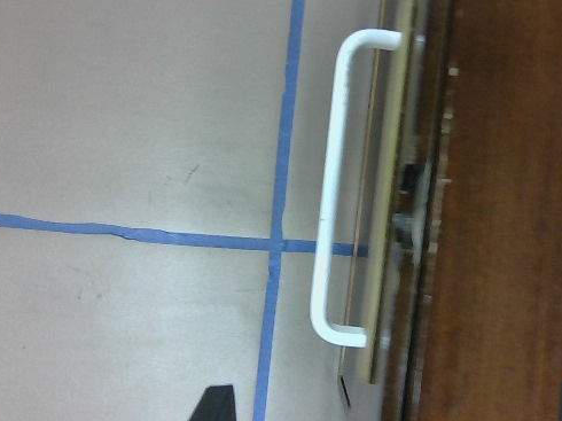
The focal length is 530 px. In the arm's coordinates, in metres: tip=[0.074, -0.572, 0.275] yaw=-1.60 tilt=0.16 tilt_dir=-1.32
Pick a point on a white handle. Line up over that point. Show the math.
White handle: at (351, 336)
Spot straight below the gripper: (316, 251)
Offset right in the picture: about 0.009 m
Offset up in the picture: about -0.029 m
Picture right, in the arm's axes = (cos(yaw), sin(yaw)) = (cos(-1.60), sin(-1.60)) = (-0.029, -1.000)
Picture up, in the arm's axes = (-sin(yaw), cos(yaw)) = (1.000, -0.029)
Move = offset right * picture right + offset up * picture up = 0.009 * (-0.029, -1.000) + (-0.029) * (1.000, -0.029) = (-0.029, -0.008) m
New position = tip + move = (0.074, -0.572) + (-0.029, -0.008) = (0.045, -0.580) m
Length of the move = sqrt((-0.029)^2 + (-0.008)^2) = 0.030 m
Lined up already (within 0.02 m)? 0.030 >= 0.02, so no
